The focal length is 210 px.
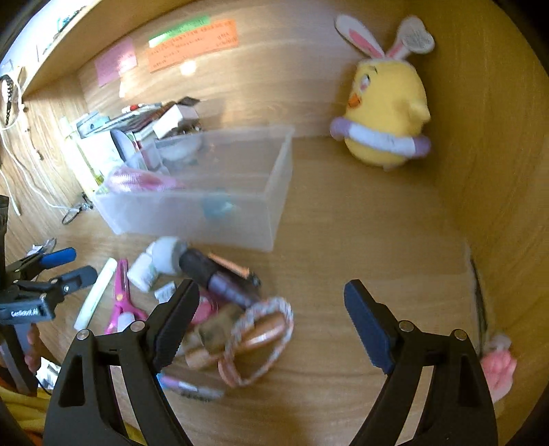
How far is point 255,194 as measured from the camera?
0.529 feet

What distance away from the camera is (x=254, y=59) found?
0.988ft

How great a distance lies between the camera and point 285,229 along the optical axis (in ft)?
0.76

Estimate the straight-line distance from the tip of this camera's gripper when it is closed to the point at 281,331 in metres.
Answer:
0.04

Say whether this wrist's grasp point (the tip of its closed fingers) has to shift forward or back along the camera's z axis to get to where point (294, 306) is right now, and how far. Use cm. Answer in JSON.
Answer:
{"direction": "forward", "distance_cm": 3.9}

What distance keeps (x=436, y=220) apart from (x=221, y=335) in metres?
0.27

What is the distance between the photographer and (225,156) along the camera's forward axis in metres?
0.32

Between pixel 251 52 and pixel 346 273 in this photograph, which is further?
pixel 251 52

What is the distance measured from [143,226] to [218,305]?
15.7 centimetres

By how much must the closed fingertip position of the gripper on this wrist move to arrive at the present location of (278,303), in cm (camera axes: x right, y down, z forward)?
(0.4, 1.5, 0.9)

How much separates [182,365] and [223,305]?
6.5 cm

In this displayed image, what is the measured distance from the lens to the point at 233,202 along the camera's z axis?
0.562ft

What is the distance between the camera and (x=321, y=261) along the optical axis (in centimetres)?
19.6

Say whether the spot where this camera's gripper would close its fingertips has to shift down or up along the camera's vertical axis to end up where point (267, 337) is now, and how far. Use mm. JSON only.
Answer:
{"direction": "down", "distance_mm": 43}

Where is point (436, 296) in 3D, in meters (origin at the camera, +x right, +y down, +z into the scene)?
(0.155, 0.064, 0.145)

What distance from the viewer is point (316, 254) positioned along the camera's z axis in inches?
7.97

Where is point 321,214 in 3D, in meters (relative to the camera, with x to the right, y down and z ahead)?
(0.059, -0.016, 0.242)

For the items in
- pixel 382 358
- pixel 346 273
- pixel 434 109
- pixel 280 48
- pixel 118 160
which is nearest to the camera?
pixel 382 358

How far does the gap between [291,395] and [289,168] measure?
25.0cm

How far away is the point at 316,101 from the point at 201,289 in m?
0.38

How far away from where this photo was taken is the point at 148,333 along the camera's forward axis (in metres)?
0.06

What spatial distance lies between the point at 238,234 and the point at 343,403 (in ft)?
0.58

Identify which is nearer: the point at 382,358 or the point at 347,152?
the point at 382,358

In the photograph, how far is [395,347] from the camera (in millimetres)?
58

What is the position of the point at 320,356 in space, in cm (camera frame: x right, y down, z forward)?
(3.7, 9.6, 13.4)

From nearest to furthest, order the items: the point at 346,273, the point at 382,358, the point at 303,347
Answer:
1. the point at 382,358
2. the point at 303,347
3. the point at 346,273

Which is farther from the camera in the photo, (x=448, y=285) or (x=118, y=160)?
(x=118, y=160)
